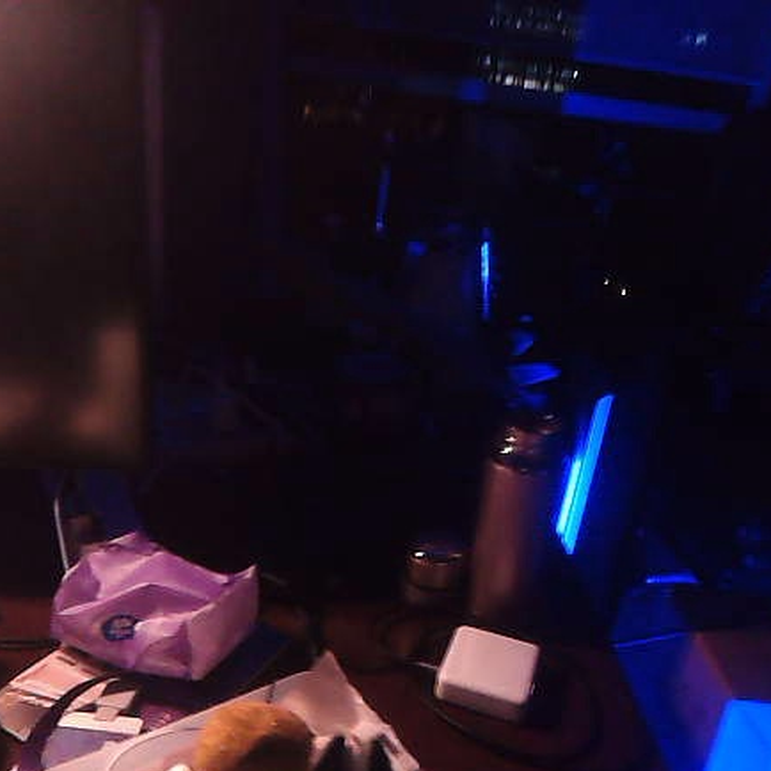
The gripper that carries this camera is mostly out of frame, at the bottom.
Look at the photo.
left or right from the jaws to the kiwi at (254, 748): left
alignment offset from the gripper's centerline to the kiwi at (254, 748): 4.0 in left / 12.7 in down
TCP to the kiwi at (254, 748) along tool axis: 10.4 in
